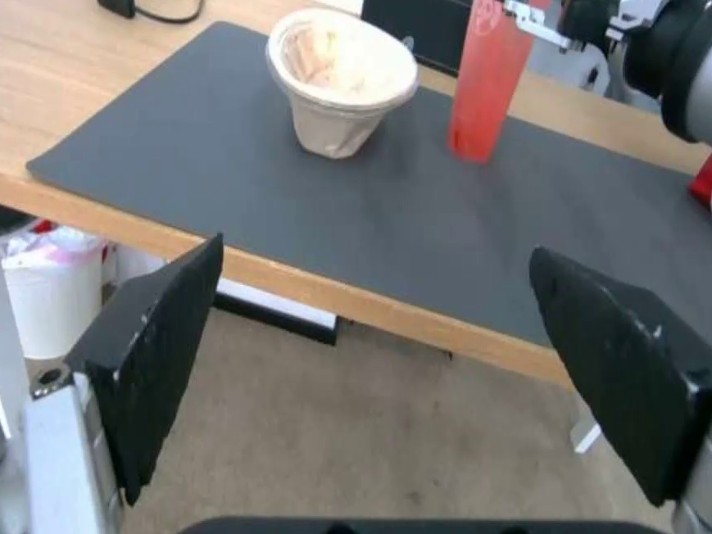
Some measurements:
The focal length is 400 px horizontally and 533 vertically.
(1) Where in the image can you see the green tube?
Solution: I can't answer that: there isn't a green tube in the photo.
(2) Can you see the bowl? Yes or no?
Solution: yes
